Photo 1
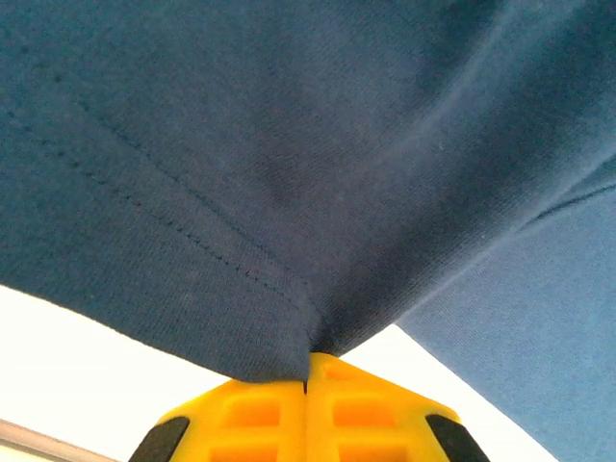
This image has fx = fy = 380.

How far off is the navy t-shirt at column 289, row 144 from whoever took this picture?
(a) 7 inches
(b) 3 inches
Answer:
b
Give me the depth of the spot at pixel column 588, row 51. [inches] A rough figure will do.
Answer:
3 inches.
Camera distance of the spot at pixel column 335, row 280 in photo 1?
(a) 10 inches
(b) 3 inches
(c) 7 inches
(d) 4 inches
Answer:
d
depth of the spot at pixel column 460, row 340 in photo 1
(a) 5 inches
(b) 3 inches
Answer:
a
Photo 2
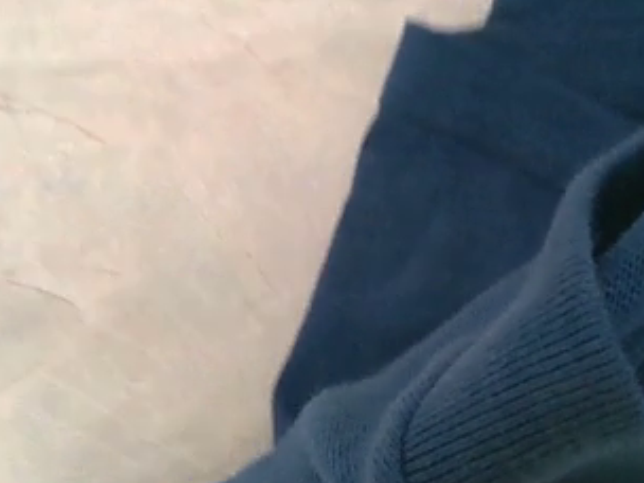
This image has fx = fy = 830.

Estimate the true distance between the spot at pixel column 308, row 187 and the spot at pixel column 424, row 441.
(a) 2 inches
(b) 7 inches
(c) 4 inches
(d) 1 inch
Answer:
b
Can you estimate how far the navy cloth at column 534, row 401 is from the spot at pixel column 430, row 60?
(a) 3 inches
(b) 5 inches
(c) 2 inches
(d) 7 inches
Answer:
d
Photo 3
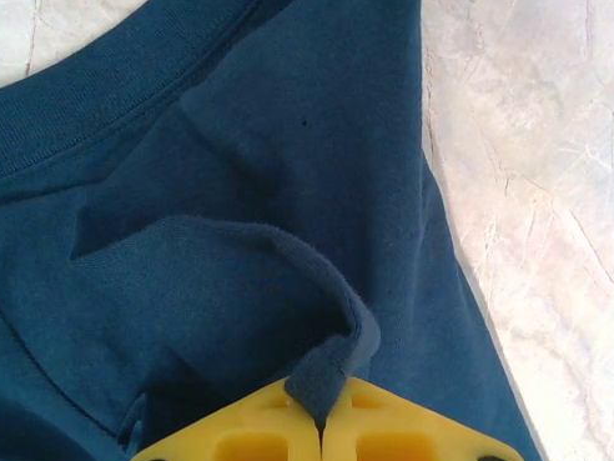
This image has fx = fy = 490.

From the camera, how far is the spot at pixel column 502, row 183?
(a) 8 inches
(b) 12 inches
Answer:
a
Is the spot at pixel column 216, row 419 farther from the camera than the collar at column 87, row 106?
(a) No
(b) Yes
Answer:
a
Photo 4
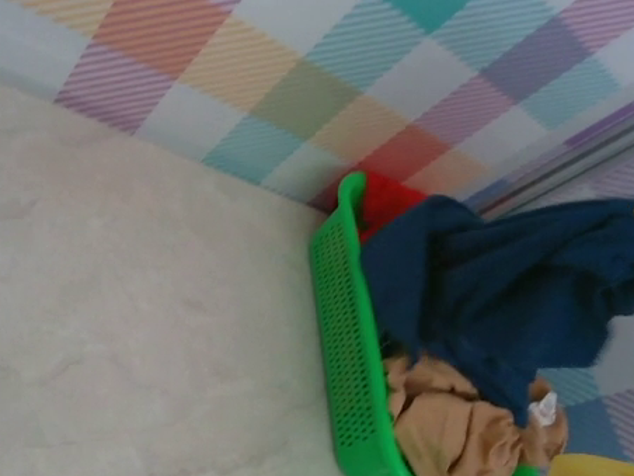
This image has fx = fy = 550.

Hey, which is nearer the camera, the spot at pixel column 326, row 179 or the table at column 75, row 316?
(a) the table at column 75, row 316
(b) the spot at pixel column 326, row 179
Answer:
a
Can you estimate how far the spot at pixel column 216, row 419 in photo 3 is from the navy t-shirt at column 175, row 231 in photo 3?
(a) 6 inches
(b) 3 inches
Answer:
b
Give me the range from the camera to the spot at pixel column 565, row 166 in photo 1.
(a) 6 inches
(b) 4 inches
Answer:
b
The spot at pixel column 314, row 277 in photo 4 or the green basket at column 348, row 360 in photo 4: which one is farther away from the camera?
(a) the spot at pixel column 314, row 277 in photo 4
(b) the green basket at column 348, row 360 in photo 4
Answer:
a
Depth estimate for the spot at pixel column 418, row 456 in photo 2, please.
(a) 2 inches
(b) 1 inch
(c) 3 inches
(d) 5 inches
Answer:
c
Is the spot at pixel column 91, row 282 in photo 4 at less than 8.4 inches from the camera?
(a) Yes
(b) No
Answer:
b
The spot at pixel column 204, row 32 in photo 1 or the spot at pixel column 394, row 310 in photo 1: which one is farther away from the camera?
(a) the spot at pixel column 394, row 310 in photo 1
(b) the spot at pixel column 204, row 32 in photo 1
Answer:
a
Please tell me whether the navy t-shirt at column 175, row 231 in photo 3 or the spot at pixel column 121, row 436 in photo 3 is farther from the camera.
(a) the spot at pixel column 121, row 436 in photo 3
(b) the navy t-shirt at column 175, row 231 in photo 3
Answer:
a
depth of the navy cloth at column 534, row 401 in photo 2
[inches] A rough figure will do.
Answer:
3 inches.
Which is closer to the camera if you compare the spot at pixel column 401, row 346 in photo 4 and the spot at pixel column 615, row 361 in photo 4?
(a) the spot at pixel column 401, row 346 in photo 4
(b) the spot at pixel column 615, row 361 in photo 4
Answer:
a
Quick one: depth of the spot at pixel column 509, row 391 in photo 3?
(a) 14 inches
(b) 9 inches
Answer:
b
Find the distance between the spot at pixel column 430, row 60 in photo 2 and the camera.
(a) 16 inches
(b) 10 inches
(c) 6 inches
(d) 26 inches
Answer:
b
